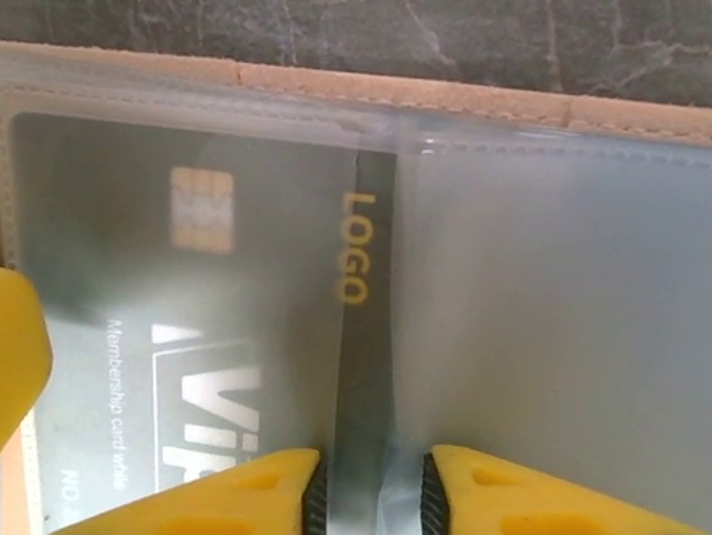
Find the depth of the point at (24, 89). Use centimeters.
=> 9.1 centimetres
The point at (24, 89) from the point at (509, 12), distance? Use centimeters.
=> 6.9 centimetres
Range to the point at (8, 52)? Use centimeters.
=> 9.3 centimetres
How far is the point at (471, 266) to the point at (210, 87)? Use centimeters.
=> 4.2 centimetres
